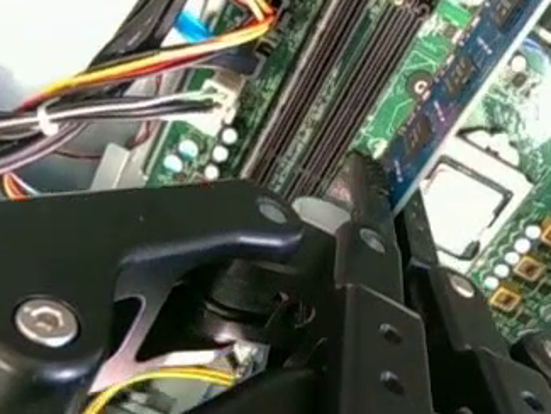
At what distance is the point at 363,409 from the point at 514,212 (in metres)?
0.220

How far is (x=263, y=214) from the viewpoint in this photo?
0.389 ft

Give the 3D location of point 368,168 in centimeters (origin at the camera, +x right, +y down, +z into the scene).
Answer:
(2.3, -0.9, 16.8)

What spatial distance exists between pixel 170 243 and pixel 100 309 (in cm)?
2.0

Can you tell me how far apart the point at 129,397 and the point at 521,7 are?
292 millimetres

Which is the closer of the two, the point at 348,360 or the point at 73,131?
the point at 348,360

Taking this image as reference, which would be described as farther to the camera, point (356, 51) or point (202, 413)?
point (356, 51)

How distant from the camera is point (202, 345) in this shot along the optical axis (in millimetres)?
112

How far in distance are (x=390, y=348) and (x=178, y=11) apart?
0.508 ft

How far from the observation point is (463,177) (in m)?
0.268

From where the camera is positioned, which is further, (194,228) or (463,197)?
(463,197)

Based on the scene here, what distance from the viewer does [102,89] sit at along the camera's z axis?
0.226 m

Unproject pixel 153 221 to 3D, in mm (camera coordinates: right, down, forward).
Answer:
(-18, 2, 102)

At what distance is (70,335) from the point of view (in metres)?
0.075

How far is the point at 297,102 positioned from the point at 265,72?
0.017m

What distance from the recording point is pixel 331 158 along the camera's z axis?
0.897ft

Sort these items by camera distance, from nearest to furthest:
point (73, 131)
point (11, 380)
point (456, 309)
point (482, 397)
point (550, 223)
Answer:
1. point (11, 380)
2. point (482, 397)
3. point (456, 309)
4. point (73, 131)
5. point (550, 223)

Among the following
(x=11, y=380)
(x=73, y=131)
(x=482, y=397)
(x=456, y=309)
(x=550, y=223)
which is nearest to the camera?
(x=11, y=380)

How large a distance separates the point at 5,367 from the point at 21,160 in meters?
0.178

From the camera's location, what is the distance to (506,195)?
27.0cm

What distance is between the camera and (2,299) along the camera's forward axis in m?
0.076

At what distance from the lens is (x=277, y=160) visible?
276mm

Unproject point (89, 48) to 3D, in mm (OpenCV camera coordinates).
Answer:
(-77, -66, 290)
